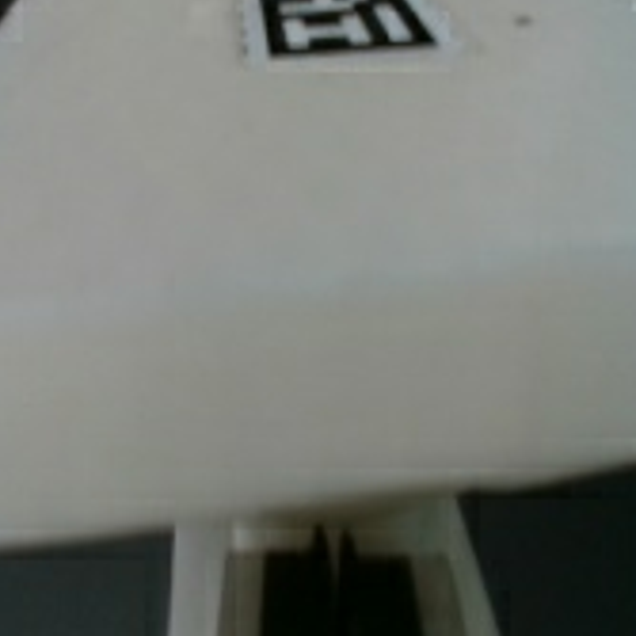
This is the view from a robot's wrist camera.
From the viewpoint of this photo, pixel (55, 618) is 0.128 metres away.
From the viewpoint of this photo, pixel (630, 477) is 0.146 metres away.
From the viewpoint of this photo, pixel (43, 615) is 0.128 metres away.
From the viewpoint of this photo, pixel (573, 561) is 0.146 metres away.
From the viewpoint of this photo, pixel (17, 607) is 0.127 metres away.
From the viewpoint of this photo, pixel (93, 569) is 0.128 metres away.
